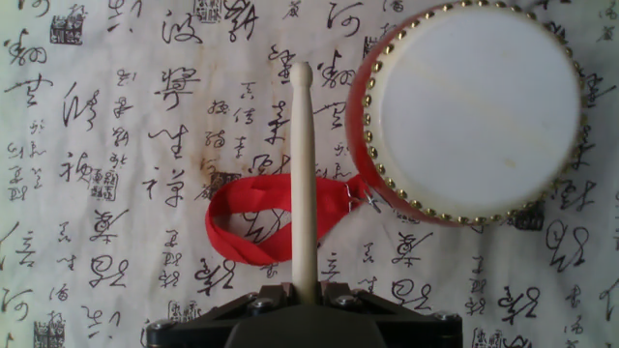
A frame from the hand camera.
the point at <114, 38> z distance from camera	0.430 metres
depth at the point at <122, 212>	0.438 metres
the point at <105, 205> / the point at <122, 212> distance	0.017 metres
